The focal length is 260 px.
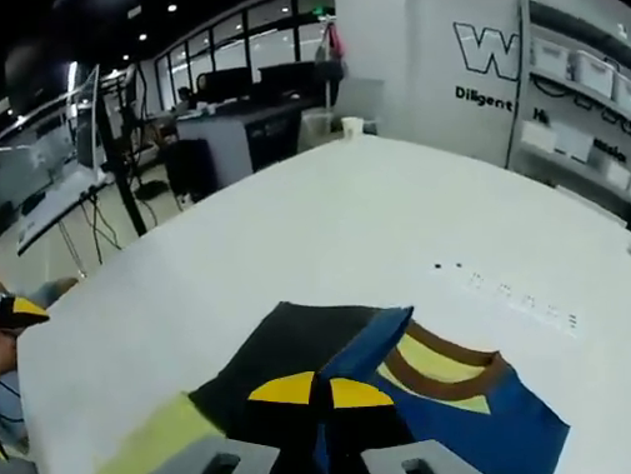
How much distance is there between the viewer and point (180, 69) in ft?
14.237

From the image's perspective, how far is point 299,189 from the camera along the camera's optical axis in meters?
0.554

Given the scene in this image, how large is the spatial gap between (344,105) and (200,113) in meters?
1.353

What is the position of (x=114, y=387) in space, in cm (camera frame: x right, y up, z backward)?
(-22.7, -16.3, -19.5)

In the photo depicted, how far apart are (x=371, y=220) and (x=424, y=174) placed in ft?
0.907

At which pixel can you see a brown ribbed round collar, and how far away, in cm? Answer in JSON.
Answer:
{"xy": [442, 360], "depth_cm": 21.5}

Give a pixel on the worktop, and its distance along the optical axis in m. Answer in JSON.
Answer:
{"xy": [399, 229], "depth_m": 0.412}

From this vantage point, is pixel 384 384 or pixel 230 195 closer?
pixel 384 384

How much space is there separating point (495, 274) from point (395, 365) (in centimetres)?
21.5

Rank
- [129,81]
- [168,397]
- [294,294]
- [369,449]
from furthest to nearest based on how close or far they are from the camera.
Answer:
1. [129,81]
2. [294,294]
3. [168,397]
4. [369,449]

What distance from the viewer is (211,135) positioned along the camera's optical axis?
210.2cm

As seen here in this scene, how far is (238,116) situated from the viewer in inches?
72.19

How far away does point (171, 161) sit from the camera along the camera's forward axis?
2307 millimetres

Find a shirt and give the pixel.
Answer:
[136, 460]

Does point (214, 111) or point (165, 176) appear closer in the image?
point (214, 111)

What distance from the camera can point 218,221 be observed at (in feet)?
1.525

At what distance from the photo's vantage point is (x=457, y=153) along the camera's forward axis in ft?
6.939

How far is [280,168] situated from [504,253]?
21.68 inches

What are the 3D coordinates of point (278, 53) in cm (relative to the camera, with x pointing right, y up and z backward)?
(-52.8, 266.7, -312.6)

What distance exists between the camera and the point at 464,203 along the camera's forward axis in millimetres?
483
